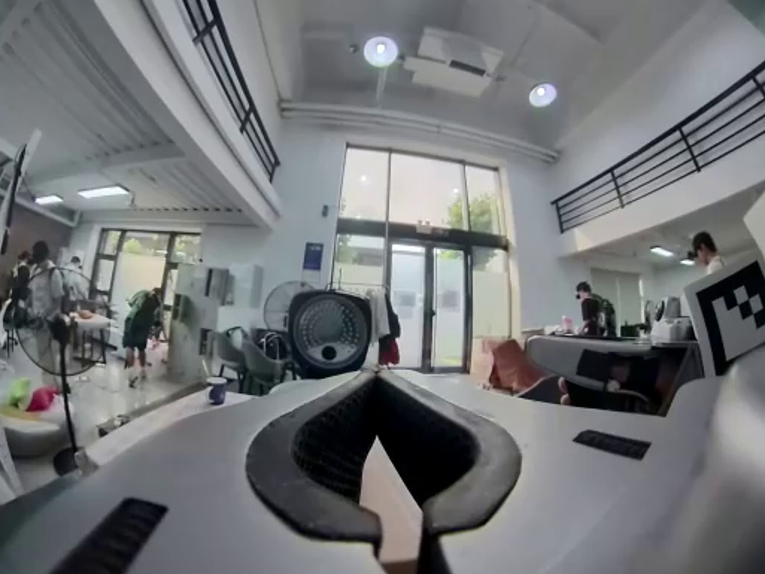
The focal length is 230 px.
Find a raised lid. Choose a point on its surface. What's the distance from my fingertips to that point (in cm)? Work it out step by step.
Where the fingertips would meet: pixel (387, 365), depth ≈ 11.0 cm
Raised lid: pixel (331, 331), depth ≈ 67.5 cm
Ahead = object depth - fingertip depth = 67.5 - 11.0 = 56.5 cm
Right of the fingertips ≈ -13.0 cm
Down from the fingertips ≈ 16.3 cm
Total distance = sqrt(ahead^2 + right^2 + down^2) = sqrt(56.5^2 + (-13.0)^2 + 16.3^2) = 60.2 cm
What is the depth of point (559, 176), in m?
4.150
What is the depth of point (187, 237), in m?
3.669
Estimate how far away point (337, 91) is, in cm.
418.7
